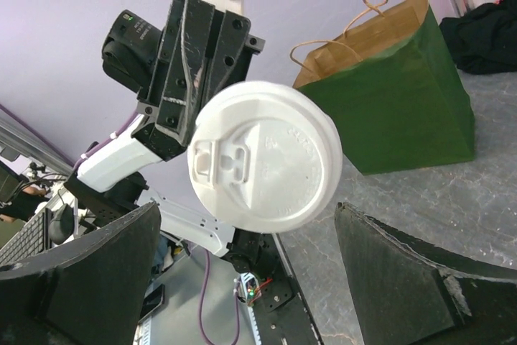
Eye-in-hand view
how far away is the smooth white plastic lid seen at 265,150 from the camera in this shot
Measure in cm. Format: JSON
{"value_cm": 16.8}

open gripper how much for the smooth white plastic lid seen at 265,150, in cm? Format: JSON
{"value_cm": 8.3}

